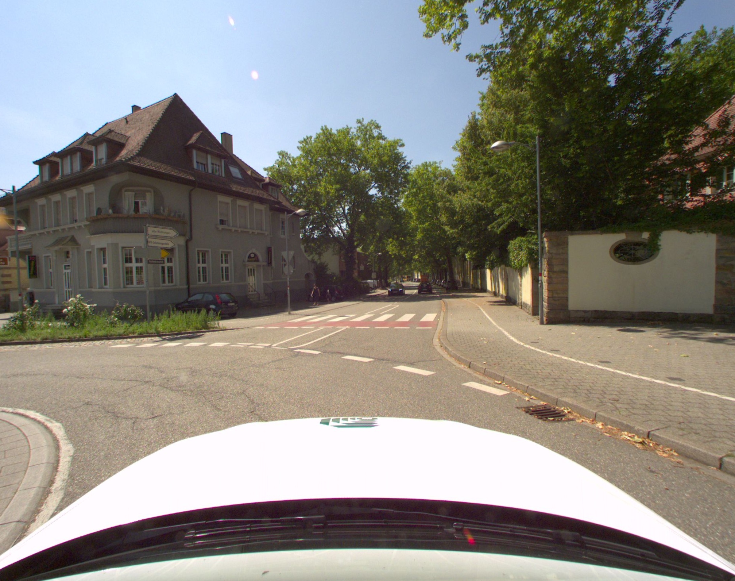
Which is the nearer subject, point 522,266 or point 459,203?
point 522,266

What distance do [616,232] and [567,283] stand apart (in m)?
1.95

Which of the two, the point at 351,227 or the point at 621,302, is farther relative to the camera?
the point at 351,227

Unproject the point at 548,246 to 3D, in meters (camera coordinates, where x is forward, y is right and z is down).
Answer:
(11.29, 5.52, -1.35)

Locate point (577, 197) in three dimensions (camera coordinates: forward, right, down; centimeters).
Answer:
(1247, 708, -313)

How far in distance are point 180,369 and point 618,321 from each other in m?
11.9

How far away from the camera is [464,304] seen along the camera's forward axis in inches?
801

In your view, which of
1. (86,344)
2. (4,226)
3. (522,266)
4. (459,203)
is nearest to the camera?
(86,344)

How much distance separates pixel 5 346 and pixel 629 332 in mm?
17750

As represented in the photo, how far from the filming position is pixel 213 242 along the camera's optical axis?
23.3 m

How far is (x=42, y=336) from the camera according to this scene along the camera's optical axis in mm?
10620

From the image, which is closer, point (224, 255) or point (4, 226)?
point (224, 255)

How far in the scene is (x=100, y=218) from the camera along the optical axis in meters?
17.9

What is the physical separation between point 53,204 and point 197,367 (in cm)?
2391

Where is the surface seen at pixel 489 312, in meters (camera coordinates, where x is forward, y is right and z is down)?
(15.91, 5.26, 0.94)

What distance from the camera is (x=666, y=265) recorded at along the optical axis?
414 inches

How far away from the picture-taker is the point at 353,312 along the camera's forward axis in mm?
18982

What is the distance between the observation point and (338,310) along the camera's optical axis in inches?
867

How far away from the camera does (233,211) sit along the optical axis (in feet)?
82.0

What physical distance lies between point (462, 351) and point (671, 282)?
742cm

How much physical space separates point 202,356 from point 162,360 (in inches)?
33.6

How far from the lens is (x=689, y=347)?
725 centimetres

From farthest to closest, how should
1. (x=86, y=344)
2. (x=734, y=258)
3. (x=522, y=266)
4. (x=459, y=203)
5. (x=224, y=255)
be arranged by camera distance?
(x=224, y=255)
(x=459, y=203)
(x=522, y=266)
(x=86, y=344)
(x=734, y=258)
